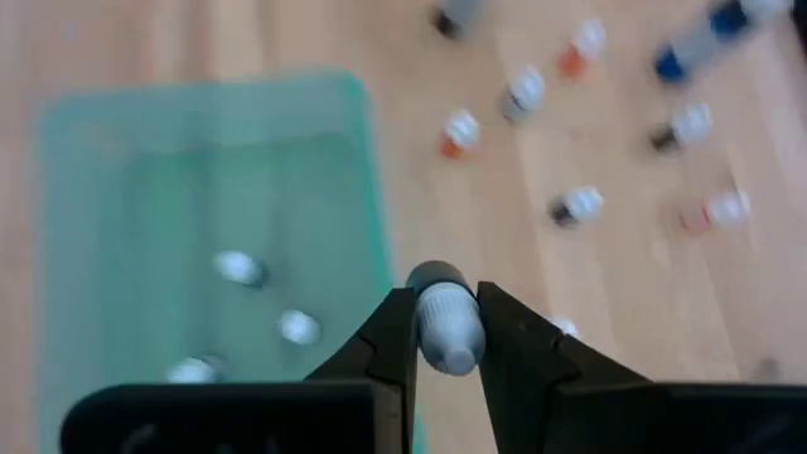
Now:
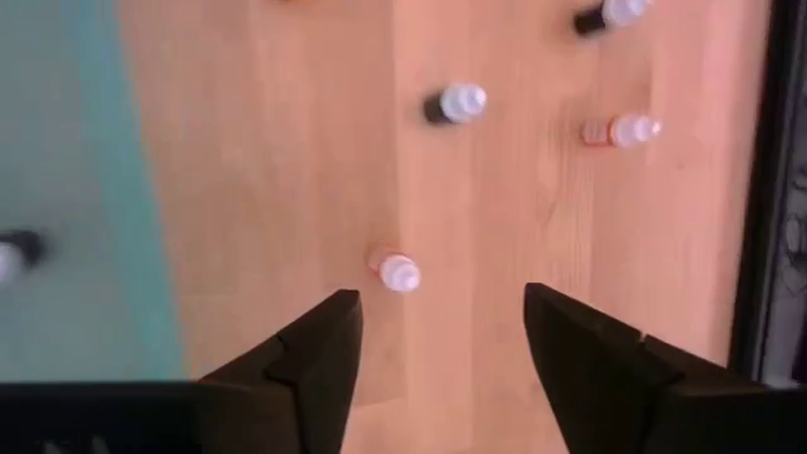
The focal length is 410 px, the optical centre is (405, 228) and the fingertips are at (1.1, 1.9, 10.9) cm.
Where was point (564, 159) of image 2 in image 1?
[672, 241]
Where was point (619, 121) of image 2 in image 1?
[711, 204]
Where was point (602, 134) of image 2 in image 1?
[699, 216]
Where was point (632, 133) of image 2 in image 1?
[726, 211]
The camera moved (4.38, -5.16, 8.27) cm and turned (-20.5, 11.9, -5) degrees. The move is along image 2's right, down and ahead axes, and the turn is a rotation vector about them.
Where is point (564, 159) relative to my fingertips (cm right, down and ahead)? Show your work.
Match in image 1: (672, 241)
Lens distortion: small
Without the rotation = (672, 241) rotated by (20.5, -11.9, 5) degrees = (576, 115)
Disparity in y = 115 − 159 = -44 px
Pixels from centre = 115 − 228 = -113 px
Depth = (focal length × move down − pixels from centre × move ahead) ÷ disparity = (410 × (-5.16) − (-113) × 8.27) ÷ (-44) = (-2115.6 − (-934.51)) ÷ (-44) = -1181.09 ÷ (-44) = 26.8 cm
Right of the camera = (x − centre x) × depth ÷ focal length = (564 − 405) × 26.8 ÷ 410 = 10.4 cm
Down from the camera = (y − centre y) × depth ÷ focal length = (159 − 228) × 26.8 ÷ 410 = -4.5 cm
From the fingertips = (right, down, depth) − fingertips = (10.4, -4.5, 26.8) − (1.1, 1.9, 10.9) = (9.3, -6.4, 15.9) cm
Between the fingers? no
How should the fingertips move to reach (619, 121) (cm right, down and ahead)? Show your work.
Match in image 1: (711, 204)
Lens distortion: small
Without the rotation = (711, 204) rotated by (20.5, -11.9, 5) degrees = (618, 83)
Disparity in y = 83 − 121 = -38 px
Pixels from centre = 83 − 228 = -145 px
Depth = (focal length × move down − pixels from centre × move ahead) ÷ disparity = (410 × (-5.16) − (-145) × 8.27) ÷ (-38) = (-2115.6 − (-1199.15)) ÷ (-38) = -916.45 ÷ (-38) = 24.1 cm
Right of the camera ≈ 12.7 cm
Down from the camera ≈ -6.4 cm
From the fingertips = (right, down, depth) − fingertips = (12.7, -6.4, 24.1) − (1.1, 1.9, 10.9) = (11.6, -8.3, 13.2) cm
Between the fingers? no
